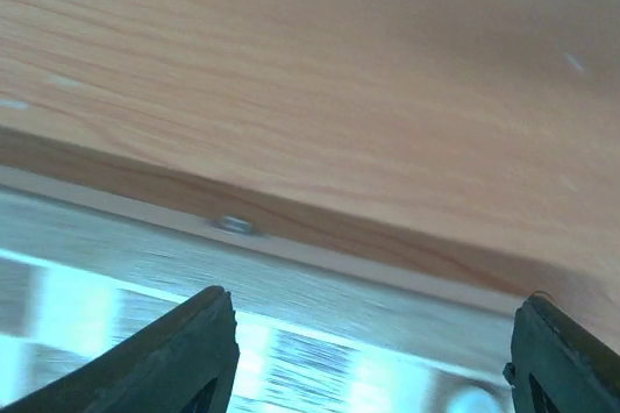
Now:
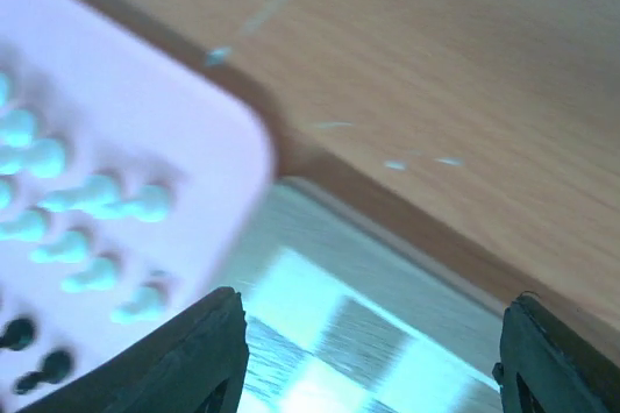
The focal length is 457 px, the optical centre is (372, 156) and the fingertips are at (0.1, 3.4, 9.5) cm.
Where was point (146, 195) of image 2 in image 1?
out of view
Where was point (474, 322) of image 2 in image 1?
[98, 233]
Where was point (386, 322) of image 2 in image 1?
[7, 260]
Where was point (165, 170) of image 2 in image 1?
out of view
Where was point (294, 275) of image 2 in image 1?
out of view
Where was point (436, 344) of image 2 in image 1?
[69, 267]
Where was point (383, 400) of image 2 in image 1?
[42, 341]
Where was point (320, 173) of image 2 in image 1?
out of view
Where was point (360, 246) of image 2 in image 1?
out of view
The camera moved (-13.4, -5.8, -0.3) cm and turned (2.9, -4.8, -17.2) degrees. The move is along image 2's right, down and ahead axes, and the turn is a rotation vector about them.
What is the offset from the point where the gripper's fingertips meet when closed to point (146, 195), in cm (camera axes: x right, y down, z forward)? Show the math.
Same point in image 1: out of view, so can't triangulate
Estimated depth ≈ 21.9 cm
Right of the camera = (x - centre x) * depth / focal length = (146 - 372) * 21.9 / 457 = -10.8 cm
Down from the camera = (y - centre y) * depth / focal length = (195 - 156) * 21.9 / 457 = 1.9 cm
Offset = (right, down, depth) - fingertips = (-10.8, 1.9, 21.9) - (0.1, 3.4, 9.5) = (-10.9, -1.5, 12.4) cm
Between the fingers? no
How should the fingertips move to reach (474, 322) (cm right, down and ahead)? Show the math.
Same point in image 1: (98, 233)
Lens distortion: small
Corrected for the turn = (98, 233) rotated by (-2.9, 4.8, 17.2) degrees = (133, 177)
Shift in x = 133 - 474 = -341 px
Pixels from centre = 133 - 372 = -239 px
Depth = (focal length * move right - pixels from centre * move ahead) / shift = (457 * (-13.4) - (-239) * (-0.3)) / (-341) = (-6123.8 - 71.7) / (-341) = -6195.5 / (-341) = 18.2 cm
Right of the camera = (x - centre x) * depth / focal length = (474 - 372) * 18.2 / 457 = 4.1 cm
Down from the camera = (y - centre y) * depth / focal length = (322 - 156) * 18.2 / 457 = 6.6 cm
Offset = (right, down, depth) - fingertips = (4.1, 6.6, 18.2) - (0.1, 3.4, 9.5) = (4.0, 3.2, 8.7) cm
Between the fingers? no
